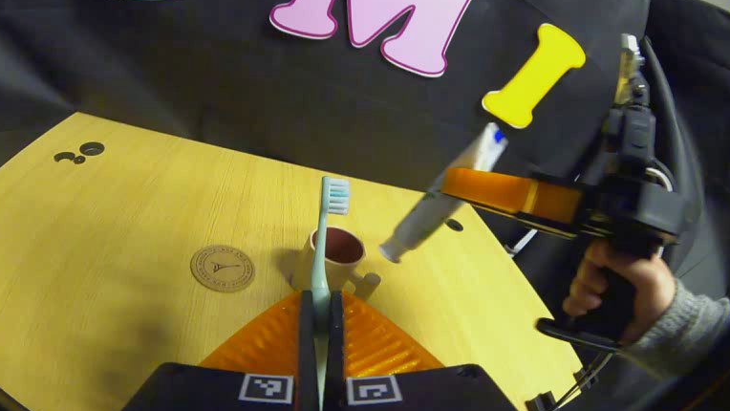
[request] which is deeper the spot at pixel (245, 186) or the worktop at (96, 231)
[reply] The spot at pixel (245, 186)
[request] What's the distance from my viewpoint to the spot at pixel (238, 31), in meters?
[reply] 0.406 m
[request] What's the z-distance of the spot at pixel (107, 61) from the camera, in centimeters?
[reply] 36.5 cm
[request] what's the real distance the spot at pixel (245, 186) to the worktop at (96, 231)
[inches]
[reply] 12.0 in
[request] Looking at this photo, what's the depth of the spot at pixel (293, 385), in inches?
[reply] 2.7 in
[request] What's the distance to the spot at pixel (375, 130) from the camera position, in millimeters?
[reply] 644 mm
